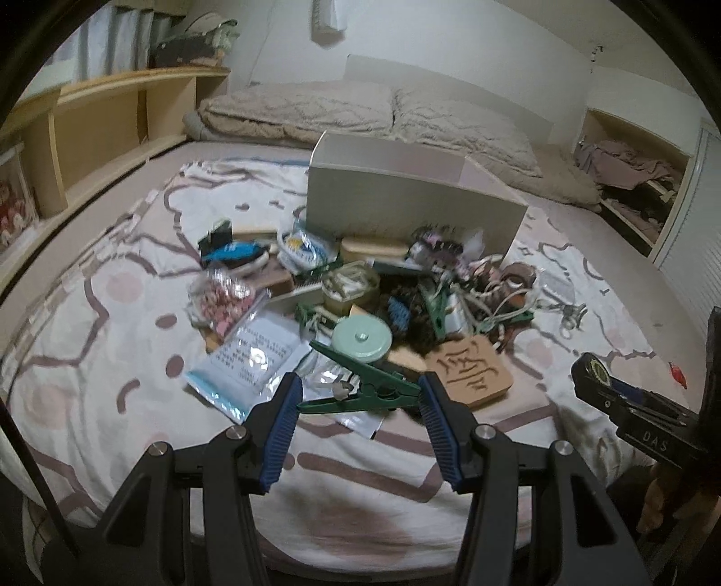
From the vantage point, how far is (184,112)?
2.299 ft

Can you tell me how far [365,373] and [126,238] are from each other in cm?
39.4

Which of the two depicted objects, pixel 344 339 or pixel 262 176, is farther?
pixel 262 176

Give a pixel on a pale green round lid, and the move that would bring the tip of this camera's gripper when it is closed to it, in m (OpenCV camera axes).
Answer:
(363, 341), offset (0.005, -0.009, 0.089)

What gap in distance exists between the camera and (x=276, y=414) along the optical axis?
3.44 inches

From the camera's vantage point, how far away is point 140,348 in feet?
0.594

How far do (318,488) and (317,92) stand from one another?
3.782 ft

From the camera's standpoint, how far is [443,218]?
0.332 metres

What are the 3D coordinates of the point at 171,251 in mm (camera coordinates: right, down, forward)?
(-239, -74, 290)

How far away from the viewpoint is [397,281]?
258 millimetres

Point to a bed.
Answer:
(90, 316)

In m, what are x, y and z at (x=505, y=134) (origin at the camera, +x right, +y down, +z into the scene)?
(0.634, -0.750, 0.888)

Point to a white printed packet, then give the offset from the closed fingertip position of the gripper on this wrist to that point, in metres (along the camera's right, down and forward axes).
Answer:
[248,356], offset (-0.082, 0.001, 0.065)

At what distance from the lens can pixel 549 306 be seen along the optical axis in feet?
1.084

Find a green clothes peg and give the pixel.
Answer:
(361,388)

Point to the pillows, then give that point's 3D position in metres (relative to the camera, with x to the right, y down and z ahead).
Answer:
(316, 108), at (-0.146, -0.697, 0.774)

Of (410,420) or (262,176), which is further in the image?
(262,176)

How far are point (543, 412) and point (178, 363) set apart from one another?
12.64 inches

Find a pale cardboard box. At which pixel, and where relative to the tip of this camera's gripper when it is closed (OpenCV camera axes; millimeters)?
(406,199), offset (58, -167, 182)

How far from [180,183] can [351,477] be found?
0.545 meters

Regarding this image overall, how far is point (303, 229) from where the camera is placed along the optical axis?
12.79 inches

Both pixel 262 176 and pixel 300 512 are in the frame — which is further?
pixel 262 176

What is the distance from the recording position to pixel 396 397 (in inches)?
4.35
